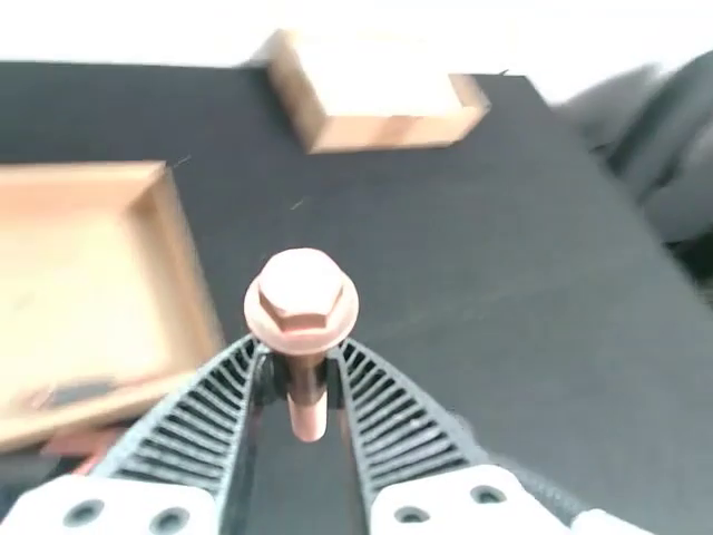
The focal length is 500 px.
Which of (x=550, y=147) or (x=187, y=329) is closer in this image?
(x=187, y=329)

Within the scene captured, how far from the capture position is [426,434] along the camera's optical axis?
8.9 centimetres

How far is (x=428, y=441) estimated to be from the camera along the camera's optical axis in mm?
87

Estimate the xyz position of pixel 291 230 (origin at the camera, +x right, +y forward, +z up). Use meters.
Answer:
(-0.054, 0.403, 0.029)

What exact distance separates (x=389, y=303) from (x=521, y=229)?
0.593 ft

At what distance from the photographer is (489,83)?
2.056 ft

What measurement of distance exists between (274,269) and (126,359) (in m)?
0.249

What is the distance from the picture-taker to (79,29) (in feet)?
1.329

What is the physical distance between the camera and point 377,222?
436 mm

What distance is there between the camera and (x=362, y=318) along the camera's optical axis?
0.380 m

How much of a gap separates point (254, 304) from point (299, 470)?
0.785 ft

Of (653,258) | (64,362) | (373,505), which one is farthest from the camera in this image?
(653,258)

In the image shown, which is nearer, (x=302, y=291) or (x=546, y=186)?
(x=302, y=291)

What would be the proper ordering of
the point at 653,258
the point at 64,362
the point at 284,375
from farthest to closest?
the point at 653,258 > the point at 64,362 > the point at 284,375

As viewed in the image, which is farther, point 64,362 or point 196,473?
point 64,362

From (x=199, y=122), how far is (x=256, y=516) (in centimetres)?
31.4

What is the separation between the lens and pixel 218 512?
0.234ft

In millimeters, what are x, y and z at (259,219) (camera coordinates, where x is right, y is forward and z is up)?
(-79, 399, 38)

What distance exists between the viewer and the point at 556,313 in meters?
0.442

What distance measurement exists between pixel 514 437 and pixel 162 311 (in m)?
0.259

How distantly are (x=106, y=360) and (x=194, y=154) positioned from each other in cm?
18.5

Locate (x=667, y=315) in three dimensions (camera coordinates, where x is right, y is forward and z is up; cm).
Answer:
(30.0, 48.9, -4.8)

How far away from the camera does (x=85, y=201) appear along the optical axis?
0.334 metres
